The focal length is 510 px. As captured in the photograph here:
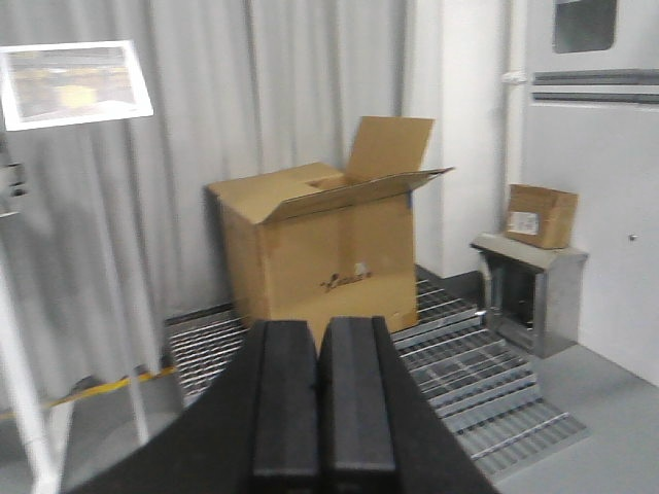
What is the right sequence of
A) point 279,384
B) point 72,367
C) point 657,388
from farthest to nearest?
1. point 72,367
2. point 657,388
3. point 279,384

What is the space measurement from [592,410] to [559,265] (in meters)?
0.460

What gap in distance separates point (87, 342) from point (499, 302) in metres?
1.522

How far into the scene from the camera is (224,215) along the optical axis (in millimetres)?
1689

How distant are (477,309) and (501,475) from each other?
0.556 m

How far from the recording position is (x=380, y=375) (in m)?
0.091

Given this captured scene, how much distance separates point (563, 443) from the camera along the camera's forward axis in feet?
4.565

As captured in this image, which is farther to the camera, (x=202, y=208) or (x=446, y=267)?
(x=446, y=267)

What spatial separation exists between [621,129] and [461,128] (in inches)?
24.38

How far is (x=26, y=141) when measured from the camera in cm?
160.6

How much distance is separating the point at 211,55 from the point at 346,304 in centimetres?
98.9

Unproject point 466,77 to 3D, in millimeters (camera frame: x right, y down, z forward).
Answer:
(585, -576, 2007)

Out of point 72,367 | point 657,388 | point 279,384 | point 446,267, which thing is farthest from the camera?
point 446,267

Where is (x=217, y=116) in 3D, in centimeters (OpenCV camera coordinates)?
(-36.4, -39.1, 185.2)

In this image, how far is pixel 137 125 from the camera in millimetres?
1708

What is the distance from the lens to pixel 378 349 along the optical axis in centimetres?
9.9

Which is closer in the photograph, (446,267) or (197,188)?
(197,188)

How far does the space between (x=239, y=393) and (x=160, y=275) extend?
6.235ft

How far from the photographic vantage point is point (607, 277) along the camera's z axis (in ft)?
5.581

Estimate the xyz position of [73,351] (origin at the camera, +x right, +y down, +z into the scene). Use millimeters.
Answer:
(-863, 450, 1810)

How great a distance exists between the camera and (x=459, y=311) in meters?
1.724

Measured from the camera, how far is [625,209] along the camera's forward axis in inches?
62.50

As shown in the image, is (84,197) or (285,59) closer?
(84,197)
